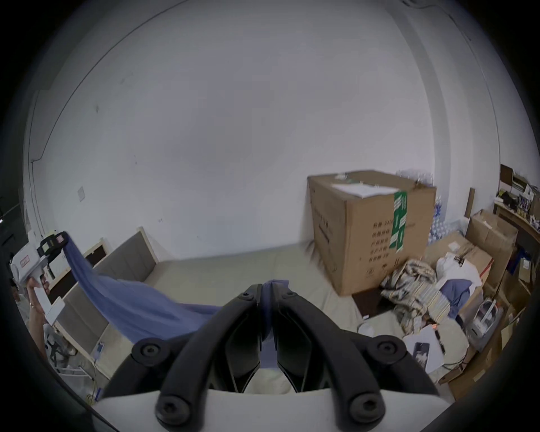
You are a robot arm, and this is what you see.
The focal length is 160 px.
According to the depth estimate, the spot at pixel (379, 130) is 94.2 cm from the camera.
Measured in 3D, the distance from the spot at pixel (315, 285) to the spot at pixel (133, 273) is 145.5 cm.
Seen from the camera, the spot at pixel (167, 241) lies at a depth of 122.4 cm.
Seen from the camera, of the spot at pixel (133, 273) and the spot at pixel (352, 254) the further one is the spot at pixel (133, 273).
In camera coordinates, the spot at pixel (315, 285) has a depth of 81.1 cm.
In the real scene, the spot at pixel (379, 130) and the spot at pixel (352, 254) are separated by 103.7 cm, point to point.
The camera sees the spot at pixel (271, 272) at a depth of 98.4 cm.
